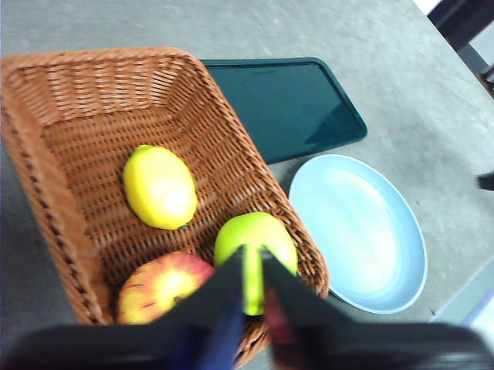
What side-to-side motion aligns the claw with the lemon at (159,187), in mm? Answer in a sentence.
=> Relative to the jaws, the side-to-side position of the lemon at (159,187) is 75 millimeters to the left.
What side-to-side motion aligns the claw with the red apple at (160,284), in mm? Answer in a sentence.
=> Relative to the jaws, the side-to-side position of the red apple at (160,284) is 60 millimeters to the left.
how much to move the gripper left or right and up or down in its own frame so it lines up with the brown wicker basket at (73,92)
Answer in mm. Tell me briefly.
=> Shift 165 millimeters to the left and 38 millimeters up.
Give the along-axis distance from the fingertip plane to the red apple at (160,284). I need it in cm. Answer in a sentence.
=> The along-axis distance from the fingertips to the red apple at (160,284) works out to 7.7 centimeters.
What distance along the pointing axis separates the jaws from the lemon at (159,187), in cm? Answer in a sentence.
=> The lemon at (159,187) lies ahead of the gripper tips, along the gripper axis, by 14.7 centimeters.
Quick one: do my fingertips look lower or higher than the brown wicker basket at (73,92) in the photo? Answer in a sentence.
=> The fingertips are lower in the photo.
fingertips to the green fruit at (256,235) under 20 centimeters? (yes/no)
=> yes
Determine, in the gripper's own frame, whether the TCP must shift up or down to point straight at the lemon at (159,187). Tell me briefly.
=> Move the gripper down.
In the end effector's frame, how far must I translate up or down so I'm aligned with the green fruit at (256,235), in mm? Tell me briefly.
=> The gripper should go 65 millimeters down.
